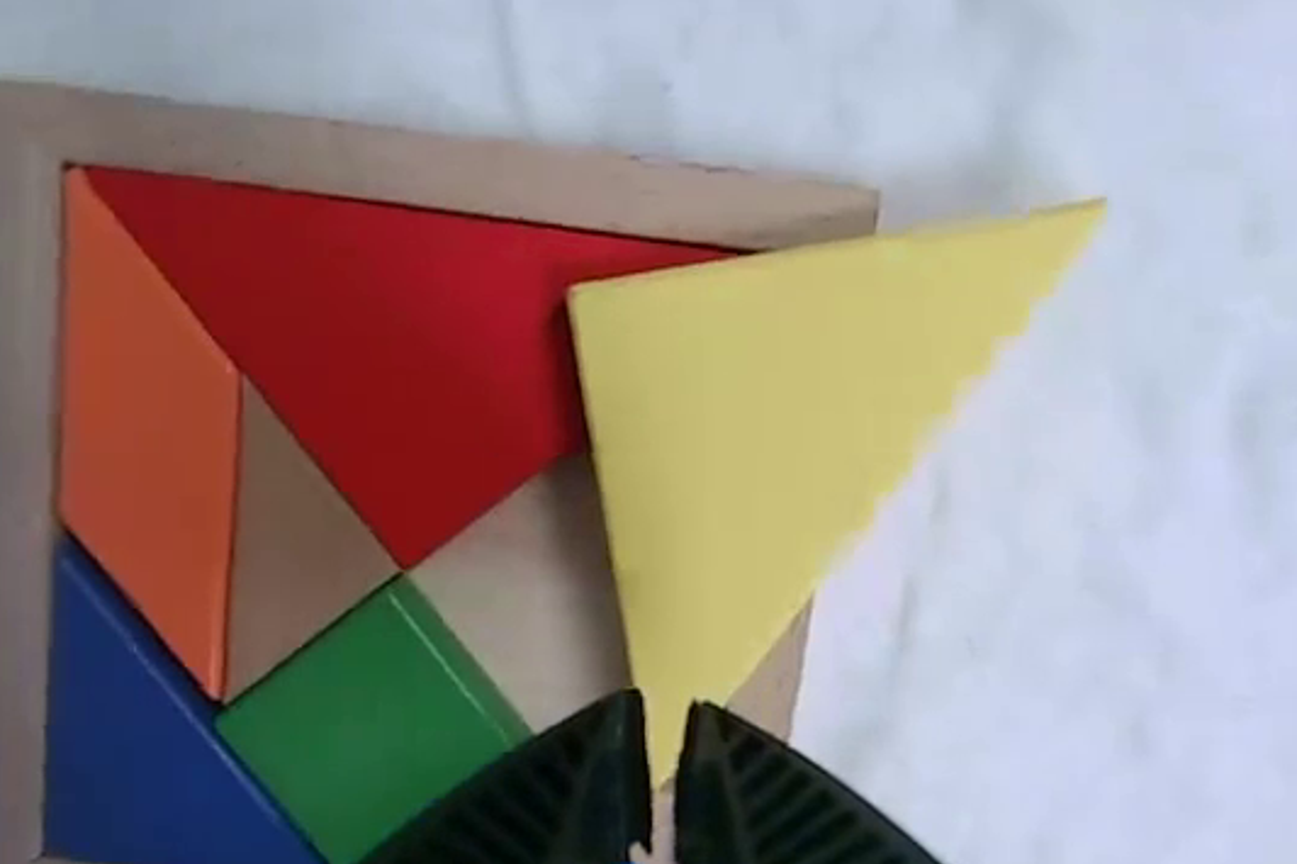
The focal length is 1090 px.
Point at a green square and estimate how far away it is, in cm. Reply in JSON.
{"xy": [375, 719], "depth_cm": 16.1}
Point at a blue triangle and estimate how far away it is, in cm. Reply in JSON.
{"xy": [132, 743], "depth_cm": 16.3}
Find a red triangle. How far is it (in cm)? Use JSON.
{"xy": [390, 327], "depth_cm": 15.3}
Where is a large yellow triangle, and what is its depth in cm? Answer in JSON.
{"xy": [777, 451], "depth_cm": 14.9}
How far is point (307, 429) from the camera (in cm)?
15.6
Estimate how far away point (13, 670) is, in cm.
16.3
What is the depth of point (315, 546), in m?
0.159
